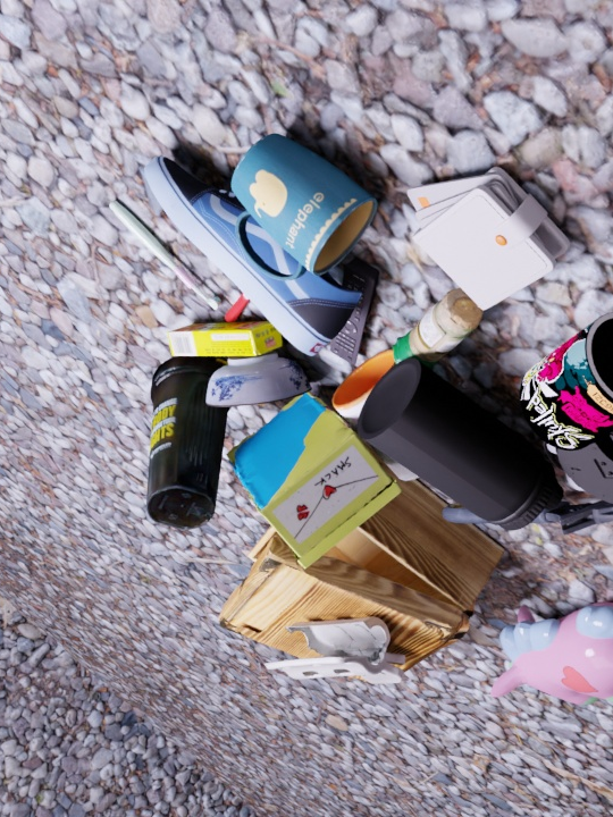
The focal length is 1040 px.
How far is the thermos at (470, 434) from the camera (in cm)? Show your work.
Edges: (375, 384), (552, 509)
Physical size parallel to the image plane ≈ 20.1 cm
Size in the image = √((552 − 375)² + (509 − 384)²) = 217 px
Depth = focal length × physical size / size in the image = 1040 × 20.1 / 217 = 96.3 cm
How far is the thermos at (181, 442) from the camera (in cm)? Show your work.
Edges: (191, 357), (183, 527)
Physical size parallel to the image plane ≈ 18.9 cm
Size in the image = √((191 − 183)² + (527 − 357)²) = 170 px
Depth = focal length × physical size / size in the image = 1040 × 18.9 / 170 = 115.6 cm
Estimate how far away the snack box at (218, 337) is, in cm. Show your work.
Edges: (167, 341), (282, 337)
Physical size parallel to the image plane ≈ 12.4 cm
Size in the image = √((282 − 167)² + (341 − 337)²) = 115 px
Depth = focal length × physical size / size in the image = 1040 × 12.4 / 115 = 112.1 cm
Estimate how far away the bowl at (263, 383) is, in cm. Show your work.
Edges: (207, 387), (305, 374)
Physical size parallel to the image plane ≈ 10.6 cm
Size in the image = √((305 − 207)² + (387 − 374)²) = 99 px
Depth = focal length × physical size / size in the image = 1040 × 10.6 / 99 = 111.4 cm
